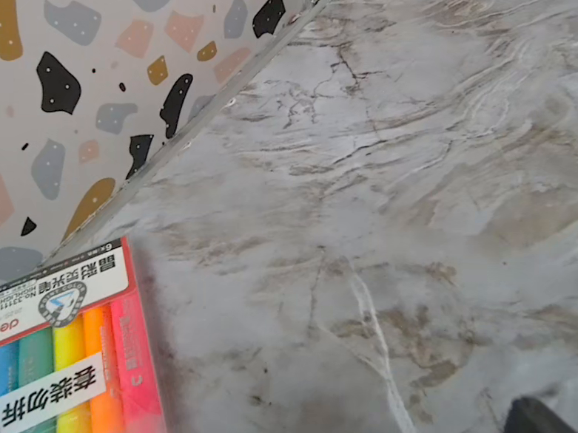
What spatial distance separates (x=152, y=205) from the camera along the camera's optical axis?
311 millimetres

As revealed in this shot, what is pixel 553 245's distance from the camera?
10.13 inches

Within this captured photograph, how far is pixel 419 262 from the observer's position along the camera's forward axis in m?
0.26

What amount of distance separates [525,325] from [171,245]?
0.18 m

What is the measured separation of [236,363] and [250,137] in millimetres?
154

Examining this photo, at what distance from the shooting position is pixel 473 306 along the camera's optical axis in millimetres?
242

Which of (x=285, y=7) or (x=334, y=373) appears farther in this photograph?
(x=285, y=7)

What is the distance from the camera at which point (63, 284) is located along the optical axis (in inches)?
10.14

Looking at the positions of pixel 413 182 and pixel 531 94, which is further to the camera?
pixel 531 94

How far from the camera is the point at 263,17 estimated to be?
49.2 cm

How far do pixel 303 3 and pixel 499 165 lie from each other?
32.9 centimetres

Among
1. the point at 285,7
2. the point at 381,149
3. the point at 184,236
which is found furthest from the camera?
the point at 285,7

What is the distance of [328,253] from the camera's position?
0.889ft

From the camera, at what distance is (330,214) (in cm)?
28.8

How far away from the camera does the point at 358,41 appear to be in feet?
1.31

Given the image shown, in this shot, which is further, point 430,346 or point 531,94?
point 531,94

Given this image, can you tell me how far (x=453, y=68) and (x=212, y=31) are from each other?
0.21 meters

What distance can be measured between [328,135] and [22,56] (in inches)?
8.05

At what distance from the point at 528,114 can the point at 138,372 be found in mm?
265

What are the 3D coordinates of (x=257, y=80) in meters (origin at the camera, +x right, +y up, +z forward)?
(-0.026, 0.102, 0.385)

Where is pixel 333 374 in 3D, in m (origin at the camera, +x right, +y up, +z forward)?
(0.018, -0.063, 0.230)

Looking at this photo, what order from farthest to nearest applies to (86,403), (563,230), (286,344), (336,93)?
1. (336,93)
2. (563,230)
3. (286,344)
4. (86,403)

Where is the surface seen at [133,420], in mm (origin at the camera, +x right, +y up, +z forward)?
(-65, -77, 210)
